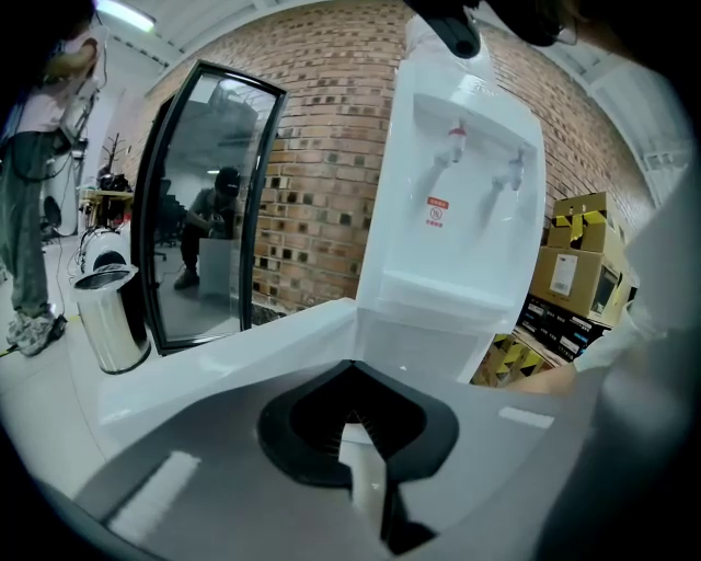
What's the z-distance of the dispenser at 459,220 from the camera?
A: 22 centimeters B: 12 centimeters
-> A
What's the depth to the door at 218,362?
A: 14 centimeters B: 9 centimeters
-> B
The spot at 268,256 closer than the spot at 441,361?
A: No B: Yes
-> A
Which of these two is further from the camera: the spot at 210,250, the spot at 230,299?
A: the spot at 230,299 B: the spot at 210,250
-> A
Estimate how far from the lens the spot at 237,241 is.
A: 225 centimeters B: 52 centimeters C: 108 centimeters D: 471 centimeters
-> B
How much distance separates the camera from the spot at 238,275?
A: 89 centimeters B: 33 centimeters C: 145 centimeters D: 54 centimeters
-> D
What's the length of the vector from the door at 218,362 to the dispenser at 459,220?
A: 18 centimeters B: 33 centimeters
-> B
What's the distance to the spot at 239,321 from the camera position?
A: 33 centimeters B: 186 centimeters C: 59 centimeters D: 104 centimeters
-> C
